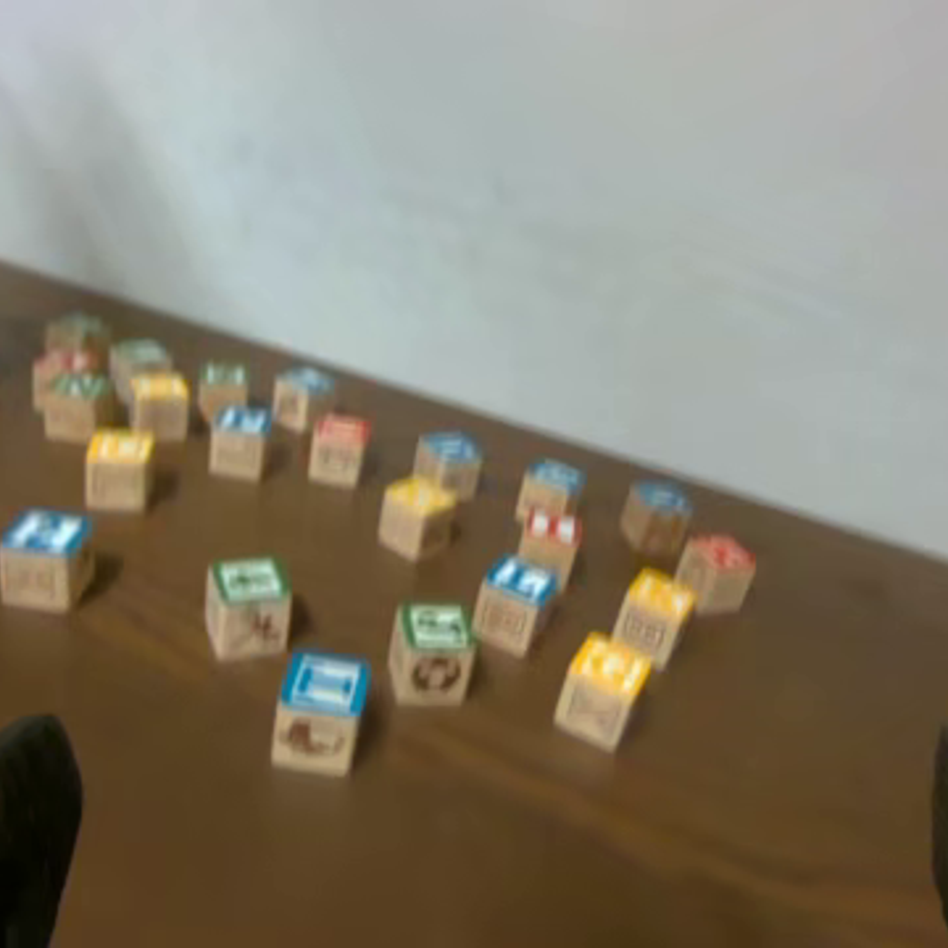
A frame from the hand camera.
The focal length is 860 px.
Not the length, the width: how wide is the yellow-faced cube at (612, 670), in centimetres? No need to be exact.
3 cm.
